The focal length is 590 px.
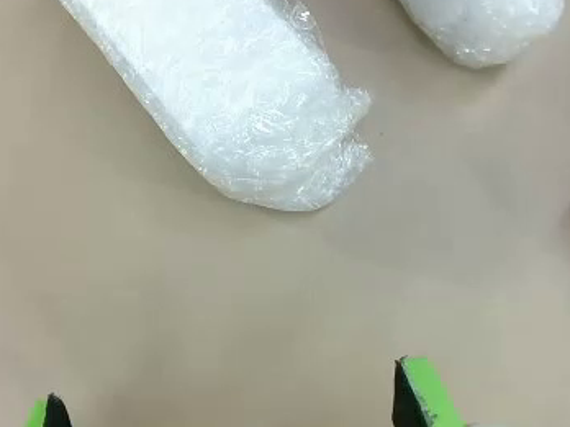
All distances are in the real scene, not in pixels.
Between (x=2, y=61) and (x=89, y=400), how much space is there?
0.558 ft

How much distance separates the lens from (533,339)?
23.9cm

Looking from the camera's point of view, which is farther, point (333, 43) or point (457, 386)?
point (333, 43)

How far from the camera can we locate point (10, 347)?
0.246m

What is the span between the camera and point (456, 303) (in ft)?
0.794

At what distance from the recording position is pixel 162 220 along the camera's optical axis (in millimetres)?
251

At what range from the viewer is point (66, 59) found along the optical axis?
26.3 cm

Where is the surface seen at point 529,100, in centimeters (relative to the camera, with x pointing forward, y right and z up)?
(25.1, 11.2, 5.0)

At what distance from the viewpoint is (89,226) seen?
25.2 cm

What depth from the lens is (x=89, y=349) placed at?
0.245 m

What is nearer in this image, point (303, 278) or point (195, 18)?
point (195, 18)

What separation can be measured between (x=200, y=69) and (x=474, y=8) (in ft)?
0.334

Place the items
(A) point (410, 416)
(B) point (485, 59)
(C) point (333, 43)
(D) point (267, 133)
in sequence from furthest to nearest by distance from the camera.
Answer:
(C) point (333, 43) > (B) point (485, 59) > (D) point (267, 133) > (A) point (410, 416)

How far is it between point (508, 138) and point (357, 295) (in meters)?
0.096

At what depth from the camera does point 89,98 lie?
26.0 centimetres

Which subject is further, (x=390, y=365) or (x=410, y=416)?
(x=390, y=365)

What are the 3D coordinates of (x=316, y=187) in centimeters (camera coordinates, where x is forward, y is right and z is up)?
(22.3, 1.2, 1.0)

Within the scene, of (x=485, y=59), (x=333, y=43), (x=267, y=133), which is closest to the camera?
(x=267, y=133)

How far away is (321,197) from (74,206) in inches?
4.33

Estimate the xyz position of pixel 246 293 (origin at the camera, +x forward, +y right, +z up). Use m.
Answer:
(0.246, -0.016, -0.033)

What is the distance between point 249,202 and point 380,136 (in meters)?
0.067

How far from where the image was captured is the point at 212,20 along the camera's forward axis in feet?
0.589
